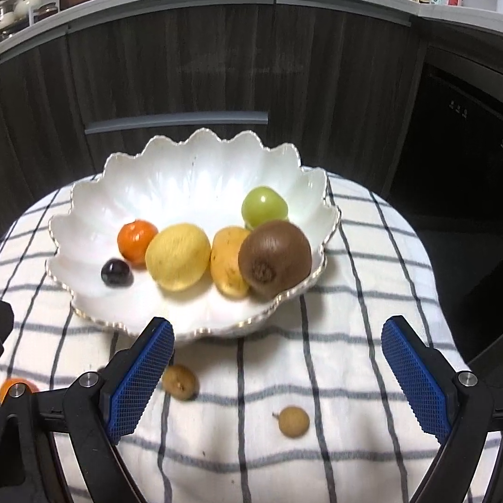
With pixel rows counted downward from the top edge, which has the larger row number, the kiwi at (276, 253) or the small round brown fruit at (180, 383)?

The small round brown fruit.

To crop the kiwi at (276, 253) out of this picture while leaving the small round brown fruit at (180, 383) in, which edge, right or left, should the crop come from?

Right.

